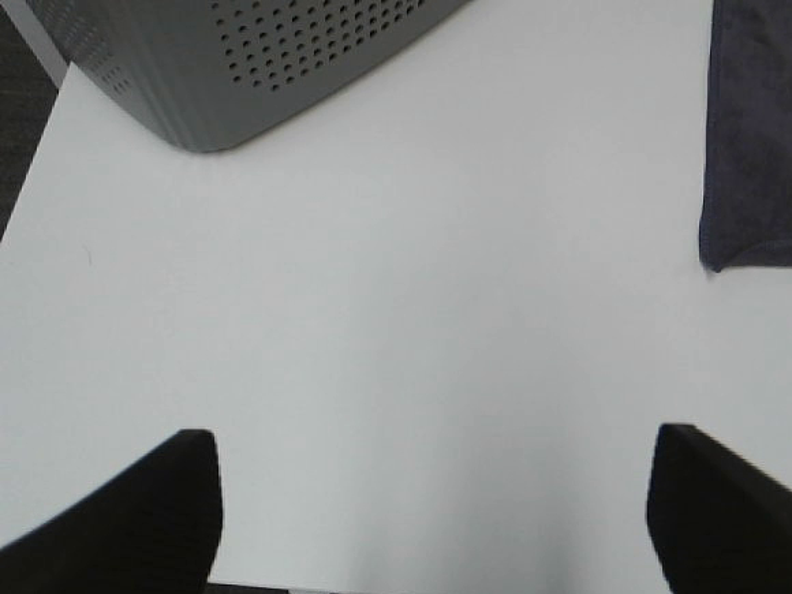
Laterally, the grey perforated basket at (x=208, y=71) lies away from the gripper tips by 11.7 cm left.
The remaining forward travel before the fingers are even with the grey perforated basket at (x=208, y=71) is 28.1 cm.
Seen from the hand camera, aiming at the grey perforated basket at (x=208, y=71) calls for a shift up.
